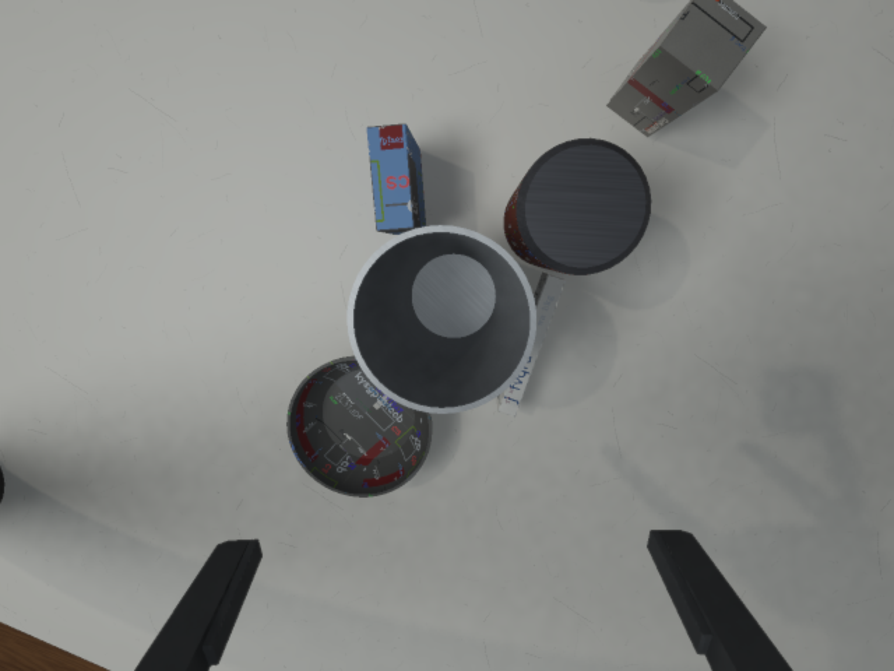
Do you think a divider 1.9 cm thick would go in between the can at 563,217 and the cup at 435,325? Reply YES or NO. NO
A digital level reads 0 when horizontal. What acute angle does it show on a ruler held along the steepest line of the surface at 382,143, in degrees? 0
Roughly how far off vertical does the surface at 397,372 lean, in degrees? 1
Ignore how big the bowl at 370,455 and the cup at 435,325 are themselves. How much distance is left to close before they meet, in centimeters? 2.0
